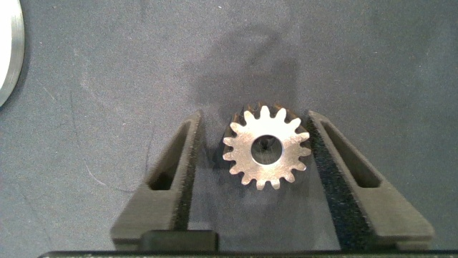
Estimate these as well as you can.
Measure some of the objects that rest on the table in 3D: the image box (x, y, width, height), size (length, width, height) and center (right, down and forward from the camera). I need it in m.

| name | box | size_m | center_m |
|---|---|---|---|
| metal gear | [223, 105, 88, 85] | [0.040, 0.039, 0.027] | [0.018, 0.006, 0.123] |

